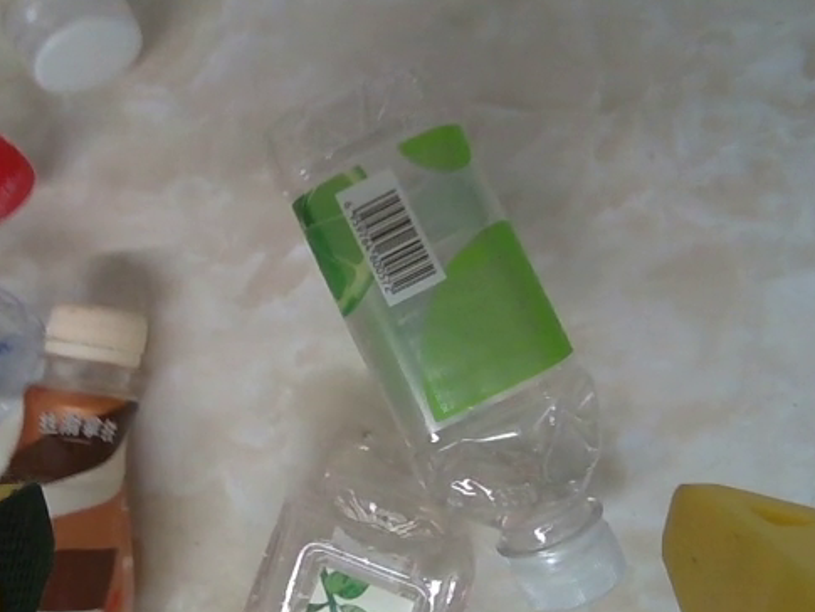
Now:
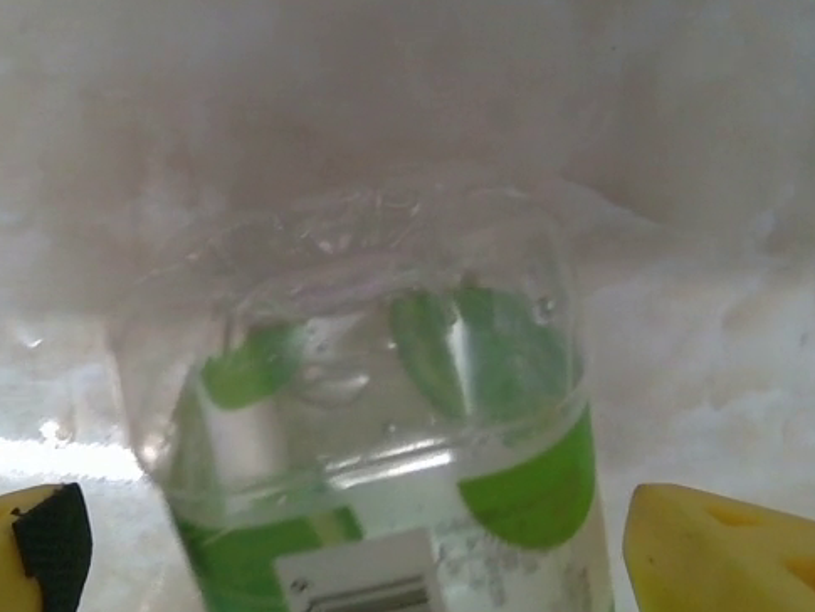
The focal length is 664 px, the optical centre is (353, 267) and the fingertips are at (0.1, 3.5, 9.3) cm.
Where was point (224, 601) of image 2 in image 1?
[320, 228]
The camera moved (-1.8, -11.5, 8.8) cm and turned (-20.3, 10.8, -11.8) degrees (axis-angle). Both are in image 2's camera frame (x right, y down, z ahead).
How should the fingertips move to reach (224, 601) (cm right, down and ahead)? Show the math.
Same point in image 1: (320, 228)
Lens distortion: small
Corrected for the turn = (320, 228) rotated by (20.3, -10.8, 11.8) degrees = (219, -49)
Parallax in y = -49 − 601 = -650 px
Pixels from centre = -49 − 267 = -316 px
Depth = (focal length × move down − pixels from centre × move ahead) / parallax = (664 × (-11.5) − (-316) × 8.8) / (-650) = (-7636 − (-2780.8)) / (-650) = -4855.2 / (-650) = 7.5 cm
Right of the camera = (x − centre x) × depth / focal length = (224 − 353) × 7.5 / 664 = -1.5 cm
Down from the camera = (y − centre y) × depth / focal length = (601 − 267) × 7.5 / 664 = 3.8 cm
Offset = (right, down, depth) − fingertips = (-1.5, 3.8, 7.5) − (0.1, 3.5, 9.3) = (-1.6, 0.3, -1.8) cm
Between the fingers? yes
